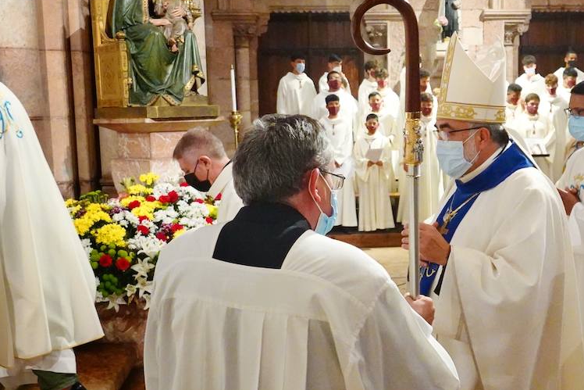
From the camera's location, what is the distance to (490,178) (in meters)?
2.49

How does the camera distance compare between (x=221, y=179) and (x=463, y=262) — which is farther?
(x=221, y=179)

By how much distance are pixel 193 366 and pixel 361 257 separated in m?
0.49

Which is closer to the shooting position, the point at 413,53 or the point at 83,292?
the point at 413,53

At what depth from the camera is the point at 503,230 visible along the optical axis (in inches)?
93.8

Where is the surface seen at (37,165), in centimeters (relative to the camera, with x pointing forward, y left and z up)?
(344, 121, 14)

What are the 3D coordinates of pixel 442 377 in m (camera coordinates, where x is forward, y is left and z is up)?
(1.59, -0.36, -0.43)

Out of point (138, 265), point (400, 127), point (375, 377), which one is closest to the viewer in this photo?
point (375, 377)

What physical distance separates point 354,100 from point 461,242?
7.76 metres

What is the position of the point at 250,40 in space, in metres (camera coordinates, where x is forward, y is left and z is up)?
(11.21, 0.66, 2.50)

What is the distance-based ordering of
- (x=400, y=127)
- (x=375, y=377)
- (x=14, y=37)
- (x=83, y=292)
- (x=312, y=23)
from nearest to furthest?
(x=375, y=377), (x=83, y=292), (x=14, y=37), (x=400, y=127), (x=312, y=23)

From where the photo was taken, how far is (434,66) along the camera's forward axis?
11256 millimetres

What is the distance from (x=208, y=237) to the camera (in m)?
1.74

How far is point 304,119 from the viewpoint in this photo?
168cm

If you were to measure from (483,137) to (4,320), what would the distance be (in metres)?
2.26

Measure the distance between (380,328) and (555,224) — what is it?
1.12m

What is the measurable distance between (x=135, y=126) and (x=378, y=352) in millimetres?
5211

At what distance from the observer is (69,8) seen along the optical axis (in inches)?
248

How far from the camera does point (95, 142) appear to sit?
22.1 feet

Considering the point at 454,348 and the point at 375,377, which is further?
the point at 454,348

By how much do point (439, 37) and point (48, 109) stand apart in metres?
6.68

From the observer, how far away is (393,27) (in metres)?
11.0

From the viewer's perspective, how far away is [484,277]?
2305mm
